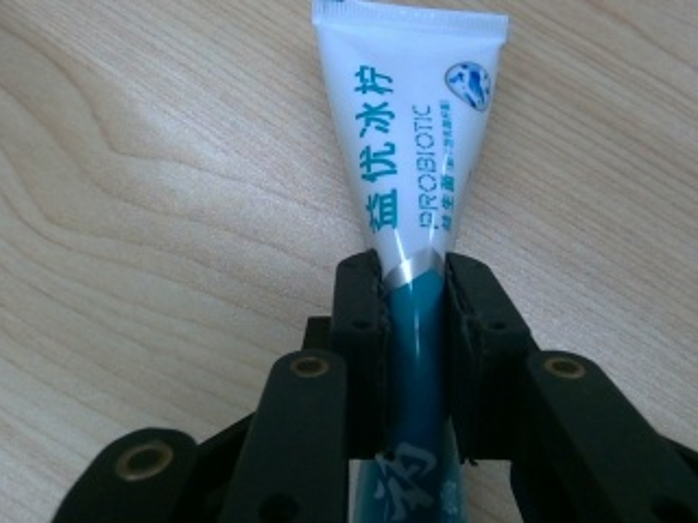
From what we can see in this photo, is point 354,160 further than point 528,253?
No

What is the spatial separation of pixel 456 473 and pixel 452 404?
0.013m

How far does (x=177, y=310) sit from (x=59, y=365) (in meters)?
0.033

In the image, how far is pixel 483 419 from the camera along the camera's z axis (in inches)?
3.00

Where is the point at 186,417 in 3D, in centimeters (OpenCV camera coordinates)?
(-4.0, 3.9, 12.0)

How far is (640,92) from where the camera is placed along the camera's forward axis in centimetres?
12.4

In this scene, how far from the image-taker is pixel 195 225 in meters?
0.126

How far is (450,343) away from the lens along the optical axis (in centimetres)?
9.0

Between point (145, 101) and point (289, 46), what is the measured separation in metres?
0.042

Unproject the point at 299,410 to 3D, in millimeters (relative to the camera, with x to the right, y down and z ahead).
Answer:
(-6, 19, 61)

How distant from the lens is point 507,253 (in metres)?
0.121

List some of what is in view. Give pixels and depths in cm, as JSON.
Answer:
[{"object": "tube", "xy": [413, 140], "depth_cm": 9.0}]

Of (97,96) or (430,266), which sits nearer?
(430,266)

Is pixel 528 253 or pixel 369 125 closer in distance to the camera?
pixel 369 125

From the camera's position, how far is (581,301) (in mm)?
118

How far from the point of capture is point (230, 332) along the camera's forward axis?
0.400 feet

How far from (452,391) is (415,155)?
4.5 centimetres

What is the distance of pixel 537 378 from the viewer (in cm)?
6.7
